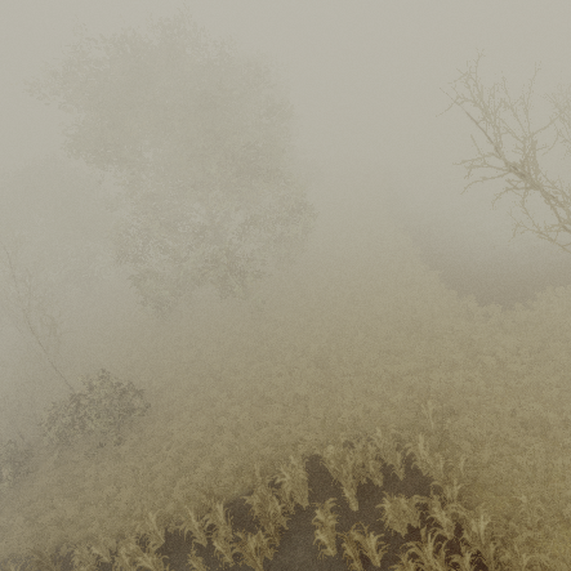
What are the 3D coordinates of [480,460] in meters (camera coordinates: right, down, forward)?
(6.32, 5.65, 13.22)

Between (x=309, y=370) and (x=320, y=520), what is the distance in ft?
26.7

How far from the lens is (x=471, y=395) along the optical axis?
1617cm

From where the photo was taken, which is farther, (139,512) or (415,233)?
(415,233)

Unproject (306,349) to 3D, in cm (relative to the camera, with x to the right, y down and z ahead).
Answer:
(116, 339, 2216)

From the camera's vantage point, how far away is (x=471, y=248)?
27.1 metres

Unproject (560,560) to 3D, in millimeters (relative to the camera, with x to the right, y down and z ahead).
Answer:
(7099, 7059, 10507)

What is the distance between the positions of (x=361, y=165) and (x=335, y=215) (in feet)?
71.0

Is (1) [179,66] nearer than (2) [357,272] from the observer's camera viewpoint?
Yes

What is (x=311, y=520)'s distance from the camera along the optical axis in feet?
46.1

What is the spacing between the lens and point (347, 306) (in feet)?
82.5

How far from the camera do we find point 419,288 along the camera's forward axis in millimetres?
24035

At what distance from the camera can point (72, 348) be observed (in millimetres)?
33079

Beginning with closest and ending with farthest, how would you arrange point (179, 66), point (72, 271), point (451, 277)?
point (179, 66) → point (451, 277) → point (72, 271)

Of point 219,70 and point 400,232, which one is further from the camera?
point 400,232

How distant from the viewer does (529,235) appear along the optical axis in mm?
26070

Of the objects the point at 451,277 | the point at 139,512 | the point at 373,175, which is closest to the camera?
the point at 139,512

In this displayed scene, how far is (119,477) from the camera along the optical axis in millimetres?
18478

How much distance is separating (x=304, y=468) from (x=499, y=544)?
6600 mm

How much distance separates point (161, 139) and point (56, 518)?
22339mm

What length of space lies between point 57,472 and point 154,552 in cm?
940

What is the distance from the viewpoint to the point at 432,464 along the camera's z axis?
42.2 ft
